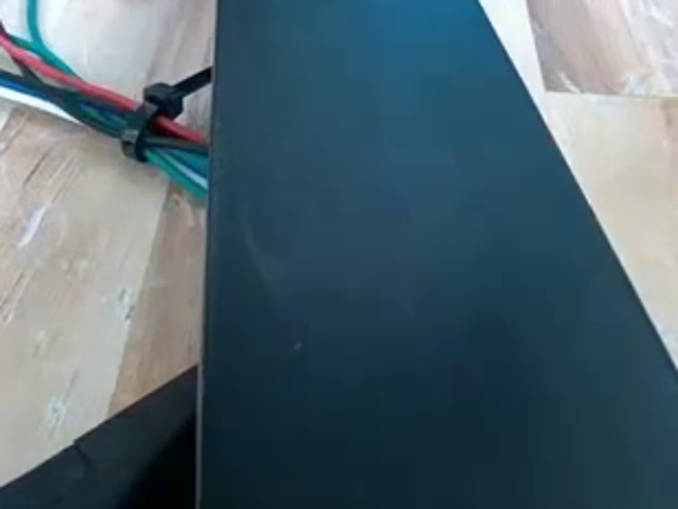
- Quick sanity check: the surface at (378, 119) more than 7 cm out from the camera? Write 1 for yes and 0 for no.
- 1
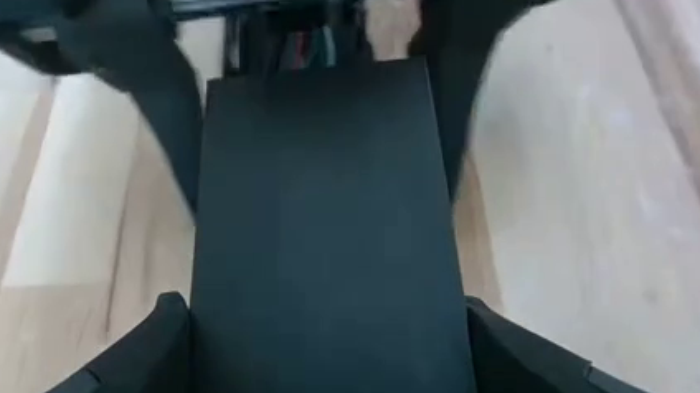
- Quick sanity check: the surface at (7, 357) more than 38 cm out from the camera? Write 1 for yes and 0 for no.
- 0
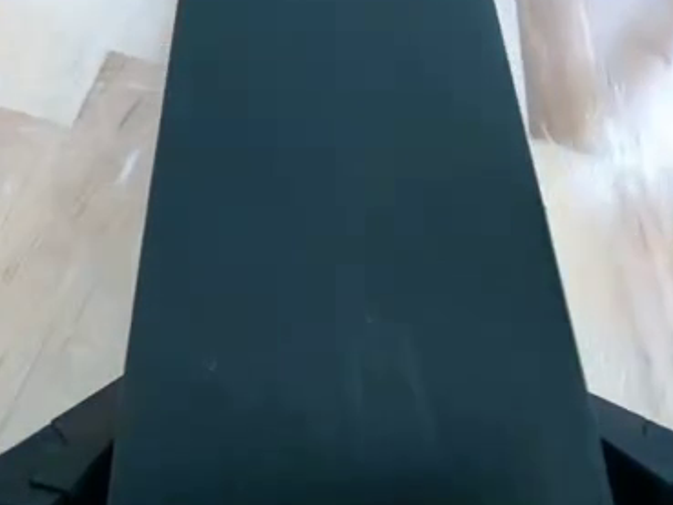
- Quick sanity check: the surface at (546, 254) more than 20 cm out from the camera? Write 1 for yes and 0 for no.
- 0
